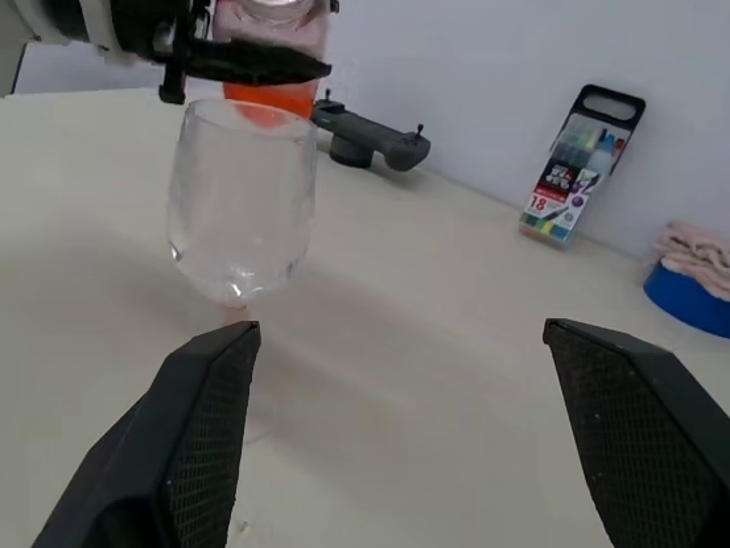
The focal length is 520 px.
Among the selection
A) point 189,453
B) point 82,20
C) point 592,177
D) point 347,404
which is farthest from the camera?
point 592,177

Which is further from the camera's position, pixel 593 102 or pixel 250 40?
pixel 593 102

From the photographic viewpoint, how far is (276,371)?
0.34 meters

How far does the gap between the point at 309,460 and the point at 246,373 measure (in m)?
0.21

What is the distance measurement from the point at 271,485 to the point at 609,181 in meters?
0.59

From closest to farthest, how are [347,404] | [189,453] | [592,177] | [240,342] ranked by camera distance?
[189,453]
[240,342]
[347,404]
[592,177]

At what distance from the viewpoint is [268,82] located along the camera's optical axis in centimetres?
27.9

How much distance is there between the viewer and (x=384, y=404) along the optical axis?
335mm

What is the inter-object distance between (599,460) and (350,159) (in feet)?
2.25

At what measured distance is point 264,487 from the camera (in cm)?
26.0

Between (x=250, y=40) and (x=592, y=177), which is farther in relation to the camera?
(x=592, y=177)

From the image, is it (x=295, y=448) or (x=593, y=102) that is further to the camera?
(x=593, y=102)

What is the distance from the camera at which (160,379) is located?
7.2 centimetres

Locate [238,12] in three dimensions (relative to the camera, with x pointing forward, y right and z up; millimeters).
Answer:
(255, -62, 128)

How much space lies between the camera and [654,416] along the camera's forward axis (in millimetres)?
70

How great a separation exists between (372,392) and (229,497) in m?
0.27

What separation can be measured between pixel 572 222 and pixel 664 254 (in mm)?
106

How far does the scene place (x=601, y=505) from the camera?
8.2cm

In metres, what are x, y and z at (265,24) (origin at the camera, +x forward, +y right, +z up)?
(0.258, -0.049, 0.123)

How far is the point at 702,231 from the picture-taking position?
603 mm

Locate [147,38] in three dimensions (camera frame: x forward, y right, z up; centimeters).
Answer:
(25.5, -10.7, 11.6)

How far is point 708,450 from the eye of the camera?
0.203 ft
